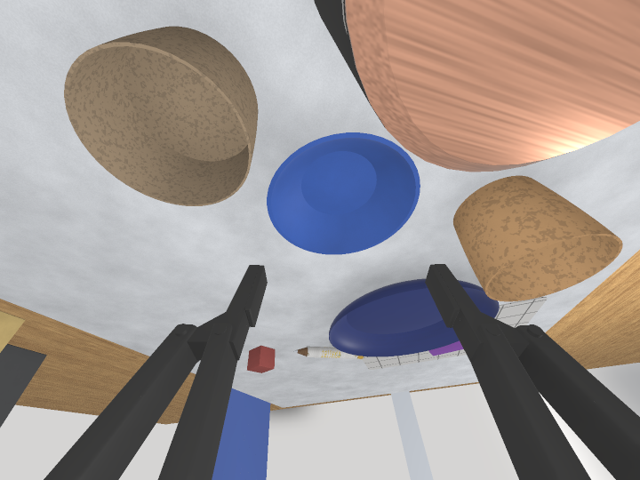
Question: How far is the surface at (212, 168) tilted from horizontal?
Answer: 87°

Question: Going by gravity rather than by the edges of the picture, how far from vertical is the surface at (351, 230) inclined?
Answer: 43°

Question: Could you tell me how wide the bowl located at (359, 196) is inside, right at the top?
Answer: 0.100 meters

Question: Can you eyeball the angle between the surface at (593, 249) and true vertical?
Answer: 2°

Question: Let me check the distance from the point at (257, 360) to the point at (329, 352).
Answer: 0.128 meters

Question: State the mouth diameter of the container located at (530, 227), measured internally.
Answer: 0.080 meters

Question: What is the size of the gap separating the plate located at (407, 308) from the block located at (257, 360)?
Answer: 0.131 meters

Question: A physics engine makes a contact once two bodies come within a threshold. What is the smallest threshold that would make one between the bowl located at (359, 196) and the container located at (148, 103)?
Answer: 0.016 meters

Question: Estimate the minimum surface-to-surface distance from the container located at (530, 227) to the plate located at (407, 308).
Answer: 0.042 meters

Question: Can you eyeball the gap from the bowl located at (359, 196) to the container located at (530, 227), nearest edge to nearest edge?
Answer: 0.059 meters

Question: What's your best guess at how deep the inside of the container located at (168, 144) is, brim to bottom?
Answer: 0.044 meters

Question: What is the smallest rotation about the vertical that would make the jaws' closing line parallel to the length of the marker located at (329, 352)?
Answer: 20°

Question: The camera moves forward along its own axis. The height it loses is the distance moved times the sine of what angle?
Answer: 42°

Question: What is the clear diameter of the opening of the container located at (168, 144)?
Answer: 0.069 meters

